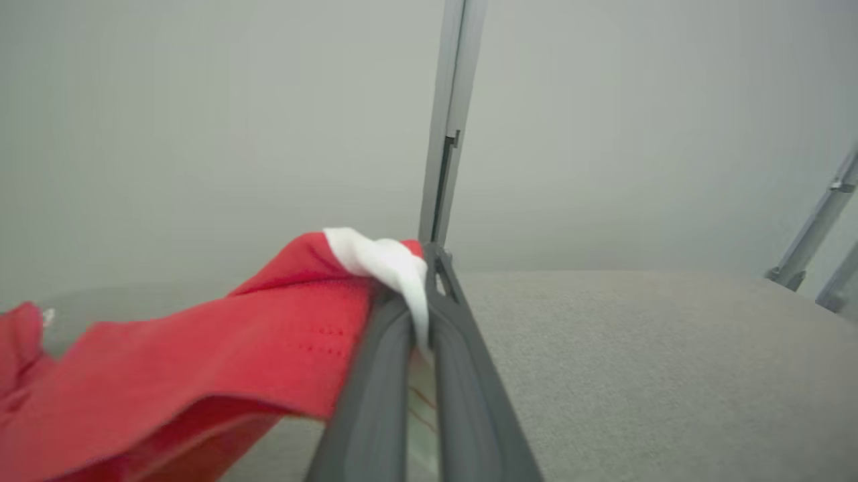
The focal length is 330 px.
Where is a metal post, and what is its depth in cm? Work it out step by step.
Pixel: (442, 158)
Edge pixels: (432, 117), (465, 122)
Size in the image = √((465 - 432)² + (122 - 117)²) = 33 px
True size ≈ 6.3 cm
Distance = focal length · true size / size in the image = 330 · 6.3 / 33 = 63.0 cm
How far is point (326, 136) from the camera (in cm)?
58.0
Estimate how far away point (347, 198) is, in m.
0.64
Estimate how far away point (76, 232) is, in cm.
57.7
